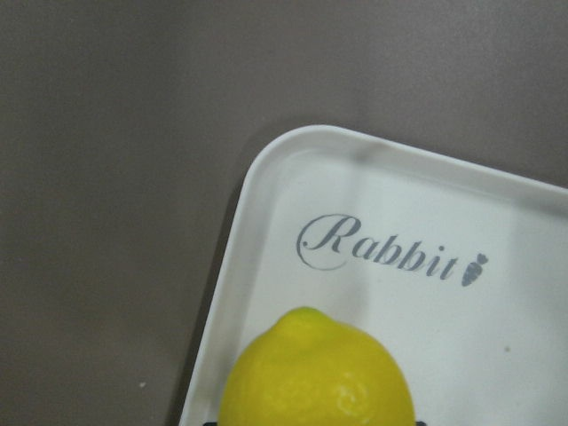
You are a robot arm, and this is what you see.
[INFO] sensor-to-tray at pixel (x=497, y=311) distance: 0.193 m
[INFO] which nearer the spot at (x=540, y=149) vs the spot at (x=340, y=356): The spot at (x=340, y=356)
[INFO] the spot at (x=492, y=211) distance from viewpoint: 0.194 m
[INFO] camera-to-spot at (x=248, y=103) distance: 0.191 m
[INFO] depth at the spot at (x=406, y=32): 0.195 m
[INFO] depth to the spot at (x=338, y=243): 0.190 m
